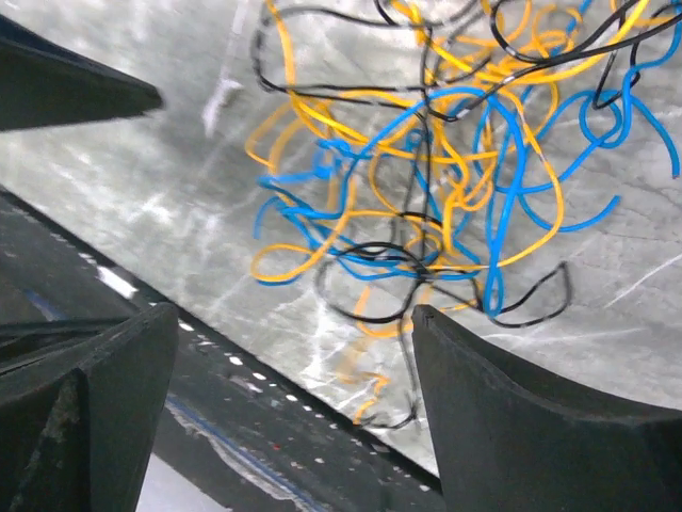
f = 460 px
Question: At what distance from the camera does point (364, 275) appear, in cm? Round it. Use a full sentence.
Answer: The camera is separated from point (364, 275) by 22 cm.

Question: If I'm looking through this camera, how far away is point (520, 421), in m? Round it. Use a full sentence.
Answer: In this image, the depth of point (520, 421) is roughly 0.07 m.

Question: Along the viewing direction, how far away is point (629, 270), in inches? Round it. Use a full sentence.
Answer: The z-distance from the camera to point (629, 270) is 7 in.

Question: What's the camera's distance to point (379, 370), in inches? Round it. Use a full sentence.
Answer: Point (379, 370) sits 9 in from the camera.

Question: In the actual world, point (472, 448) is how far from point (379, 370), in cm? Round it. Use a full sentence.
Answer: The segment joining point (472, 448) and point (379, 370) has a length of 14 cm.

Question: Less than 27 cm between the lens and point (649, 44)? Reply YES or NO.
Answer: YES

